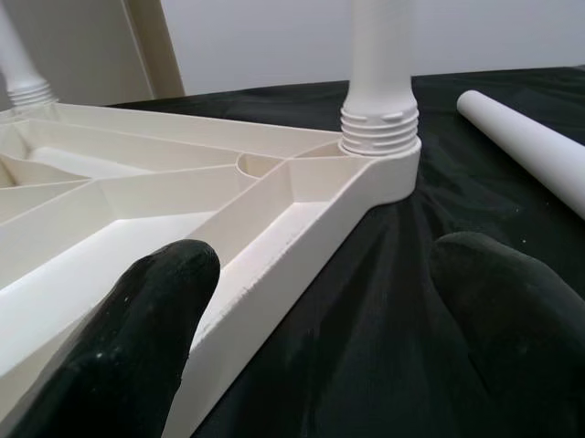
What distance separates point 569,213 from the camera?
~18.9 centimetres
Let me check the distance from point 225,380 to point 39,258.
~13.9 centimetres
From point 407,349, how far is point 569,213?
~12.8 centimetres
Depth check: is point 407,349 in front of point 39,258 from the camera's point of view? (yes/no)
yes
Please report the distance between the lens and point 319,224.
~15.8 centimetres
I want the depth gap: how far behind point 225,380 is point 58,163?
~21.5 centimetres
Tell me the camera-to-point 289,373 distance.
~12.8 centimetres
